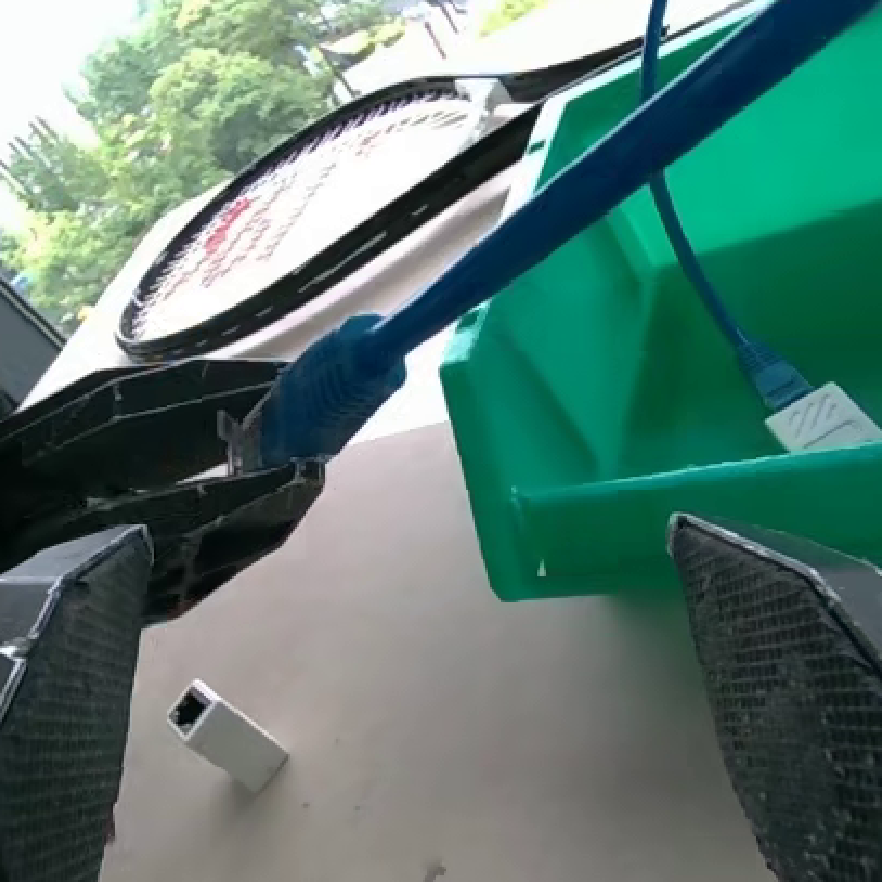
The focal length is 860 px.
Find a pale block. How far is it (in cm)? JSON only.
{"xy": [826, 419], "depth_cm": 20.2}
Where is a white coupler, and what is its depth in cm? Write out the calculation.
Pixel: (226, 731)
Endpoints: (176, 700), (274, 775)
Apparent size = √((274 − 176)² + (775 − 700)²) = 123 px
Real size ≈ 3.9 cm
Depth = focal length × real size ÷ apparent size = 860 × 3.9 ÷ 123 = 27.3 cm
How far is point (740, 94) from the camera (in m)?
0.081
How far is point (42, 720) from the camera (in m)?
0.069
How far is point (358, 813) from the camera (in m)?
0.238
